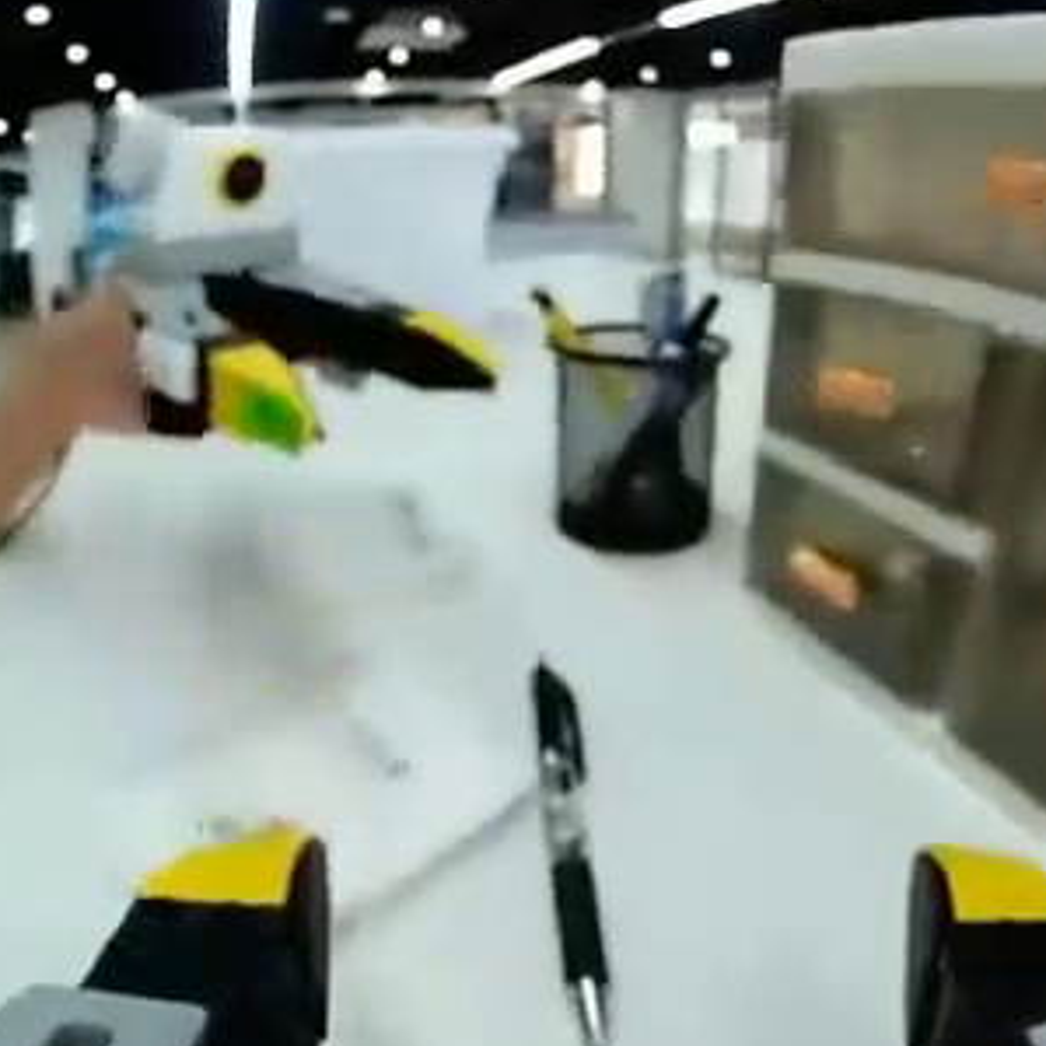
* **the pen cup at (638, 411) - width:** 2.9 inches.
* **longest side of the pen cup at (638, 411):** 4.5 inches.
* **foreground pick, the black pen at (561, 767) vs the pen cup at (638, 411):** The black pen.
